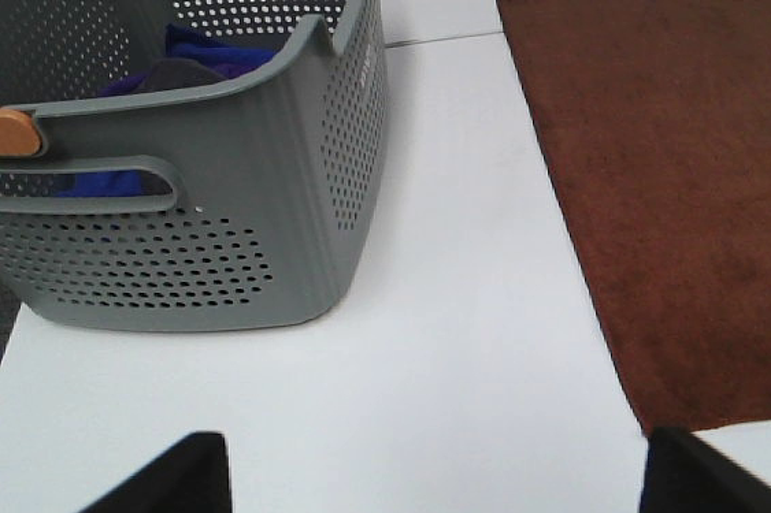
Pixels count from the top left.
Q: How should I move — left/right, up/down — so the gripper aims at the grey perforated basket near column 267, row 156?
(1) right by 0.083 metres and up by 0.017 metres
(2) left by 0.083 metres and up by 0.017 metres
A: 2
Q: Question for the scene: gripper goes 0.62 metres ahead in its facing direction — is the grey perforated basket still beyond it?
(1) No
(2) Yes
A: 1
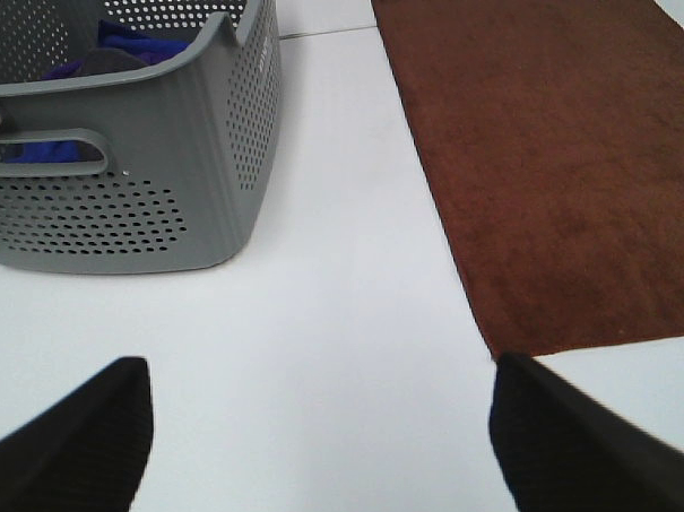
Q: How should I move — left/right, up/down — so the gripper aims at the grey perforated basket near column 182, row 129?
(1) left by 0.083 metres and up by 0.017 metres
(2) right by 0.083 metres and up by 0.017 metres
A: 1
Q: Question for the scene: gripper goes 0.2 metres ahead in its facing direction — is the grey perforated basket still beyond it?
(1) No
(2) Yes
A: 2
